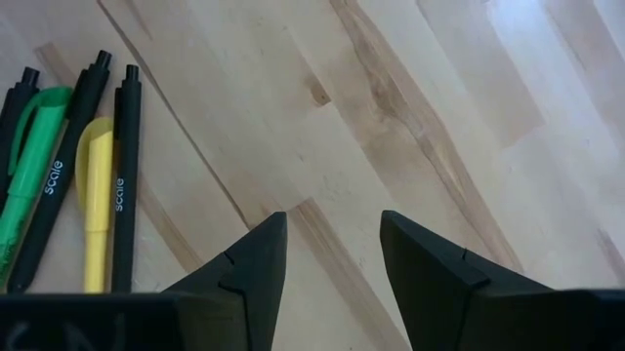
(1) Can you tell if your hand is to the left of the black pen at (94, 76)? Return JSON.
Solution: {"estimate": false}
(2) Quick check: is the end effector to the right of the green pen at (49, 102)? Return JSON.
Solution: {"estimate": true}
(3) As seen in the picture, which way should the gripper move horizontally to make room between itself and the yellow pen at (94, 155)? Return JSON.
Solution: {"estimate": "right"}
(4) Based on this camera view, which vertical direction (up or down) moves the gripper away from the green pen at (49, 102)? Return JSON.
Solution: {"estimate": "down"}
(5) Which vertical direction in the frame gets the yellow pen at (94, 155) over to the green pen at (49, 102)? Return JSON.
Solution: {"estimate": "up"}
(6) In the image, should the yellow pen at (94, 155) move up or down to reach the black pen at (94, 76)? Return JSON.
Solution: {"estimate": "up"}
